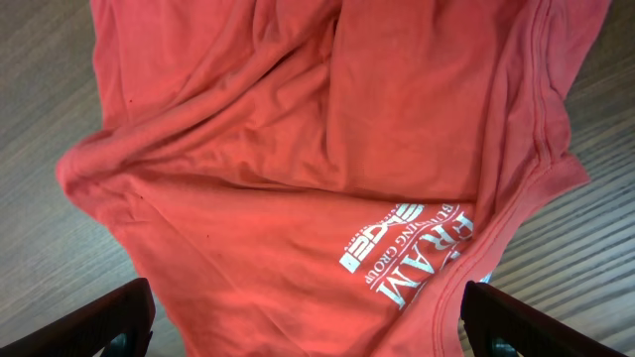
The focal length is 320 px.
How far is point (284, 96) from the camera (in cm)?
27.1
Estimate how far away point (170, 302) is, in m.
0.29
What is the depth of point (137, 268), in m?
0.30
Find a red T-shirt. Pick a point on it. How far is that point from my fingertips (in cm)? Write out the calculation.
Where the fingertips would meet: pixel (313, 295), depth ≈ 9.5 cm
Red T-shirt: pixel (322, 162), depth ≈ 26.7 cm
Ahead = object depth - fingertip depth = 26.7 - 9.5 = 17.2 cm
Right of the fingertips ≈ 0.7 cm
Down from the fingertips ≈ -4.8 cm
Straight-line distance = sqrt(ahead^2 + right^2 + down^2) = sqrt(17.2^2 + 0.7^2 + (-4.8)^2) = 17.9 cm
